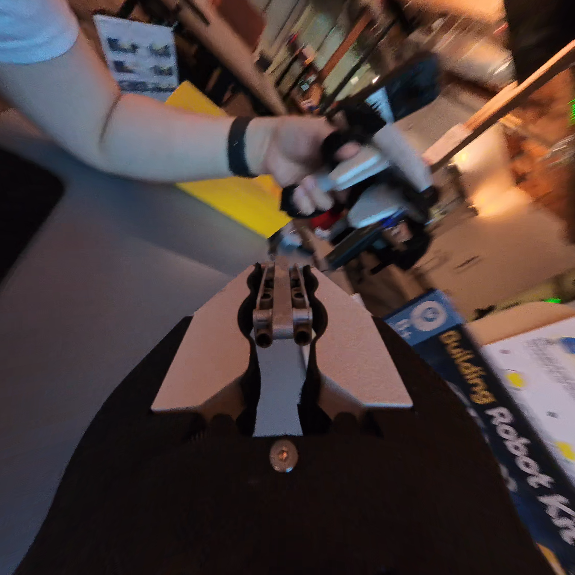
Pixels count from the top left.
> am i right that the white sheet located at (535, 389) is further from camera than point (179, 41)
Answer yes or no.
no
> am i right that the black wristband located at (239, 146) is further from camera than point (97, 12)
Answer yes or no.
no
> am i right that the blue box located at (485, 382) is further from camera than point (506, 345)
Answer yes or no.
no
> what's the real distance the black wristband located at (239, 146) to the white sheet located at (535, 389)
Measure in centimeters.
49.4 centimeters
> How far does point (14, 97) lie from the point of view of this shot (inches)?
9.6 inches
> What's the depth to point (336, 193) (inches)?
10.2 inches
